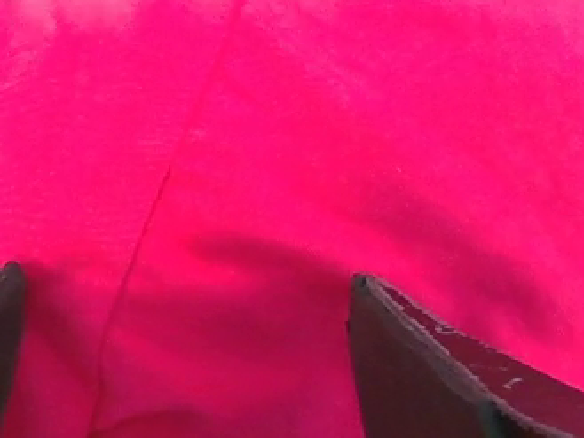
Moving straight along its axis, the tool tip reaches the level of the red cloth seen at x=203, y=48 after 40 mm.
